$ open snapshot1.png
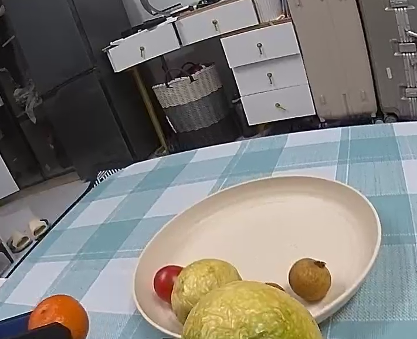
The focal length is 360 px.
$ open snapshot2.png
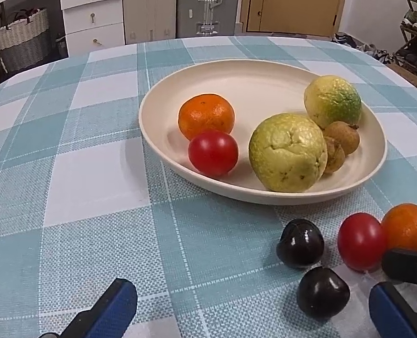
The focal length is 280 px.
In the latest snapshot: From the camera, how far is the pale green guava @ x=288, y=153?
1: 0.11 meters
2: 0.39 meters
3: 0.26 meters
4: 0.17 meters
4
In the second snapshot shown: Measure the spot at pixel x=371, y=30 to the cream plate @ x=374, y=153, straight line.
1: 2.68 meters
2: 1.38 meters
1
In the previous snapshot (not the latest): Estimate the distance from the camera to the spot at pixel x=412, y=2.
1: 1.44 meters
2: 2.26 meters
1
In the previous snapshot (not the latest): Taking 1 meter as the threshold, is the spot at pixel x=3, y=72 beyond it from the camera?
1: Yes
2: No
1
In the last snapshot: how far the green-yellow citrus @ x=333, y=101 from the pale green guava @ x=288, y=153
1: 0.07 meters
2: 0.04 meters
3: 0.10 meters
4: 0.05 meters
3
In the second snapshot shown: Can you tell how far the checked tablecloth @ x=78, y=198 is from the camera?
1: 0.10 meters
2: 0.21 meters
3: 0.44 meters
2
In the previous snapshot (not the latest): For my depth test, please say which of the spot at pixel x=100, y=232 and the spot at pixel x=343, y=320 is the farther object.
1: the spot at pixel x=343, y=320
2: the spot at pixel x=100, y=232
2
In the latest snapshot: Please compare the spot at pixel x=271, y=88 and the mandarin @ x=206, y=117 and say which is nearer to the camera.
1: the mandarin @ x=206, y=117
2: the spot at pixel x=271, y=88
1
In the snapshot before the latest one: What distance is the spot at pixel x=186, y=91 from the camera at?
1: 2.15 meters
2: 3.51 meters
1
